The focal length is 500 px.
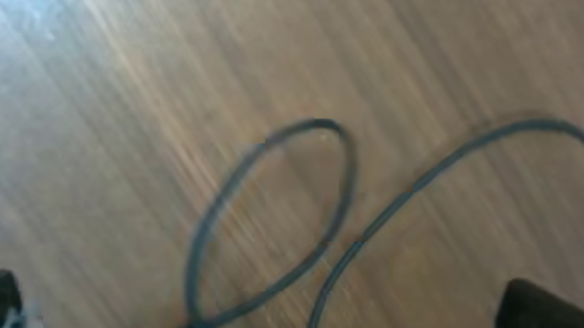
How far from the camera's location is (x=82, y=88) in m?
0.215

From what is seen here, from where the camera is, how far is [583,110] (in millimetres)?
311

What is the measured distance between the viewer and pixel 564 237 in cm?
30.7

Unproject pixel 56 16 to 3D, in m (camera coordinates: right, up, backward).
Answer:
(-0.104, 0.065, -0.210)

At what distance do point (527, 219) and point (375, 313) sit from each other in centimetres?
10.8

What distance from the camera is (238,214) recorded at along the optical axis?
24.1 centimetres

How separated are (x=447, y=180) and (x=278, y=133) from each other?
10.1cm

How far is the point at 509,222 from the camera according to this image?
294mm

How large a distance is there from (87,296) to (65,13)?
125 millimetres

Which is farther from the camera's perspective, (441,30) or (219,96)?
(441,30)

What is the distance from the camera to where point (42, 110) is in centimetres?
21.0

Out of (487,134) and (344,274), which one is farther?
(487,134)

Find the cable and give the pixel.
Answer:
(349, 256)

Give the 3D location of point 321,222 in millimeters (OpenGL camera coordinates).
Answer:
(14, -29, -255)

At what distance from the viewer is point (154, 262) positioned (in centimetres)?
22.8

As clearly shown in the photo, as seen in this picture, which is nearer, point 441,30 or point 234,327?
point 234,327

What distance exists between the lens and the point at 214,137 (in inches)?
9.28

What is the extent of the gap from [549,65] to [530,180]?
0.230 feet
